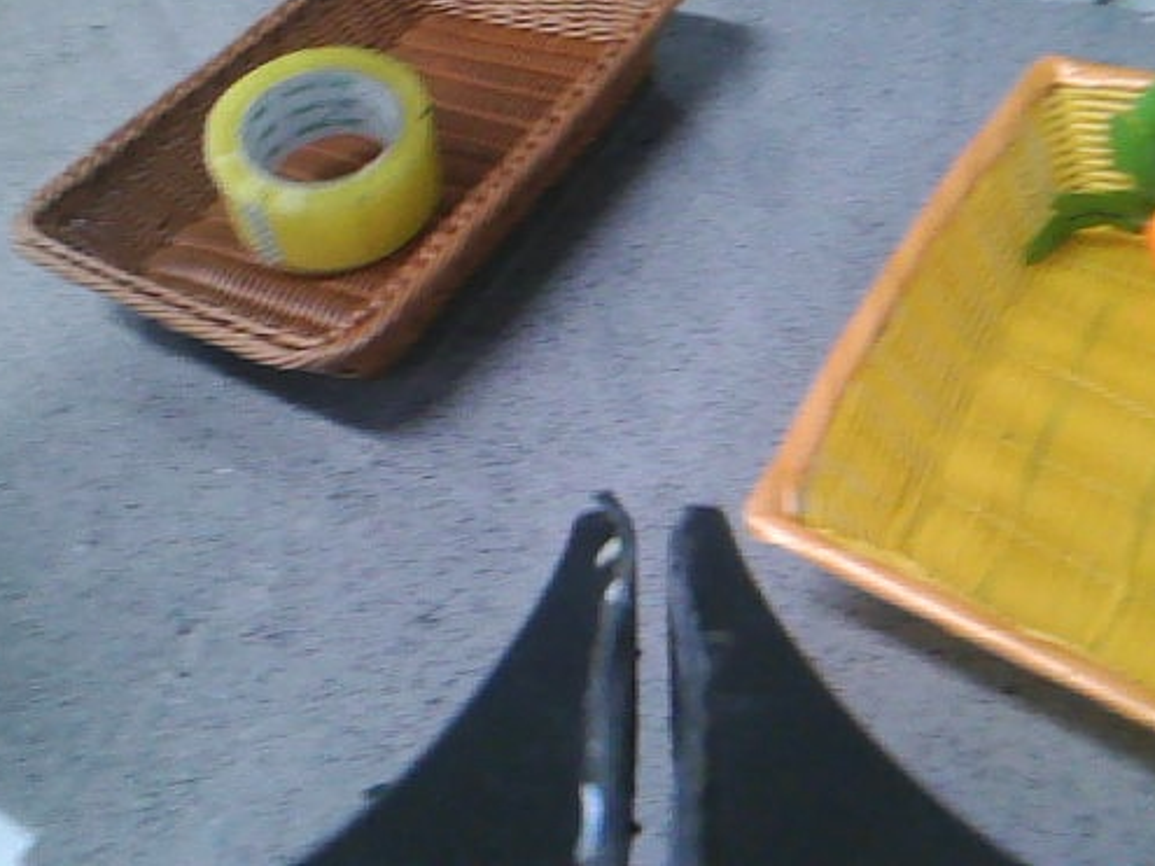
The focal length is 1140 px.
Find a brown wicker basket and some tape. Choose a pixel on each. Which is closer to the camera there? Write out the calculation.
Brown wicker basket: pixel (526, 24), depth ≈ 73.0 cm
Tape: pixel (346, 222), depth ≈ 57.4 cm
Comparison: 57.4 < 73.0
Answer: tape
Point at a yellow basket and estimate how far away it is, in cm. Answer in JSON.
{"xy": [1051, 456], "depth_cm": 44.9}
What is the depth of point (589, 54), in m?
0.696
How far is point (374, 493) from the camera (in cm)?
50.9
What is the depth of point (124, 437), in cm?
56.2
